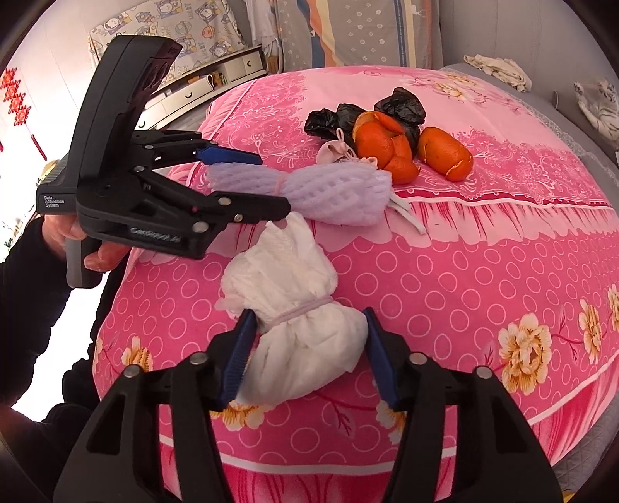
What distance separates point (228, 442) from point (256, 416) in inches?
0.97

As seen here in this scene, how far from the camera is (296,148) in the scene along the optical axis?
235 millimetres

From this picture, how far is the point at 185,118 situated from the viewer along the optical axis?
192.2 cm

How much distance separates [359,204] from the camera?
0.464 feet

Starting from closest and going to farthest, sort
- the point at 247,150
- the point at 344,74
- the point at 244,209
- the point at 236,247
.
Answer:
the point at 244,209 < the point at 236,247 < the point at 247,150 < the point at 344,74

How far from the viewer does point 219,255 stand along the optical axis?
163 mm

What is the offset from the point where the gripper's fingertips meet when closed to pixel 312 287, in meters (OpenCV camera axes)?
(0.001, -0.020, -0.021)

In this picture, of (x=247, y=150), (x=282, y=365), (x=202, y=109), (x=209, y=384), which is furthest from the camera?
(x=202, y=109)

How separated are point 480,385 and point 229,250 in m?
0.166

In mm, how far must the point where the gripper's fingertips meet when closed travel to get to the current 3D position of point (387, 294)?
46

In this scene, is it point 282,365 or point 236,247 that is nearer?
point 282,365

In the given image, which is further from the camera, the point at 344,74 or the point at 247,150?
the point at 344,74

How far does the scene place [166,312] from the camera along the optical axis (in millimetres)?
140

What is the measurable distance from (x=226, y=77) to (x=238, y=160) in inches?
109.41

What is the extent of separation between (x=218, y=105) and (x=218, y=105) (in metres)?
0.017

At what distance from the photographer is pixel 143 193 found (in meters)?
0.097

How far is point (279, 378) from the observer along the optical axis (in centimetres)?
9.0

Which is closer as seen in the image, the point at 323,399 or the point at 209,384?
the point at 209,384

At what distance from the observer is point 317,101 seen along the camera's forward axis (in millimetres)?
306

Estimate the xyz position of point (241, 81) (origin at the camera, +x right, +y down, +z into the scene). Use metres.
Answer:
(-0.783, -1.971, 2.158)

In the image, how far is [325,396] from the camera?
100 mm

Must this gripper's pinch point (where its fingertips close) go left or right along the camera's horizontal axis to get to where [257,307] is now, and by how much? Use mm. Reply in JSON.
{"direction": "left", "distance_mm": 25}

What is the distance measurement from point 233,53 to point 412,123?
2.850m

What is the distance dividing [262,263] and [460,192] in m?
0.181

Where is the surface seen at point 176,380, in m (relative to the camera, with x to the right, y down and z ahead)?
(-0.044, 0.042, 0.061)

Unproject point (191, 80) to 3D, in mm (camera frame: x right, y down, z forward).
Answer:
(-1246, -1816, 1802)

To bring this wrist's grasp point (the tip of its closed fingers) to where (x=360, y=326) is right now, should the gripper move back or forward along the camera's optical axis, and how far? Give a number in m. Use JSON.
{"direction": "back", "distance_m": 0.030}
